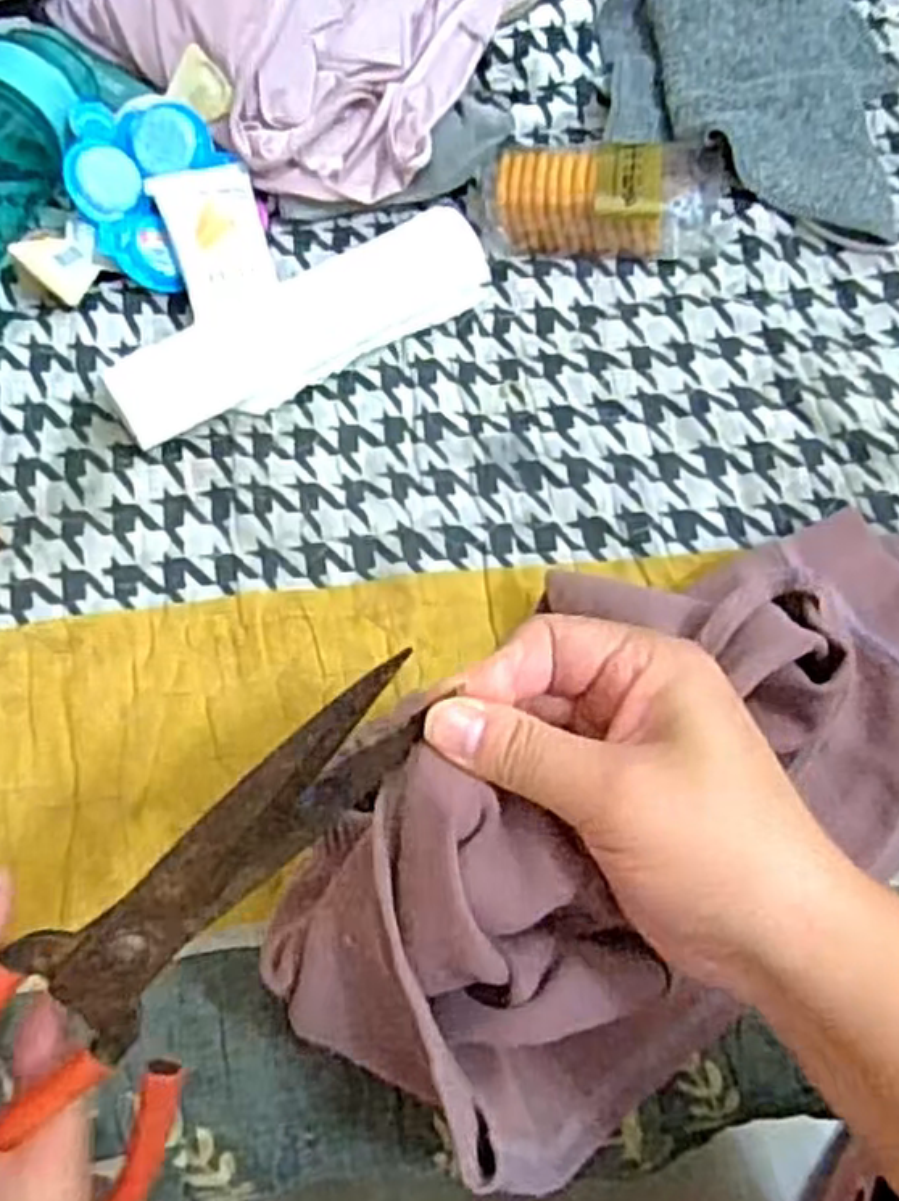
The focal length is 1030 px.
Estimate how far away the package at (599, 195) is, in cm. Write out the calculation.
Endpoints: (470, 201), (727, 201)
True size ≈ 13.3 cm
Size in pixels = 727 − 470 = 257 px
Depth = focal length × true size ÷ size in pixels = 1030 × 13.3 ÷ 257 = 53.3 cm
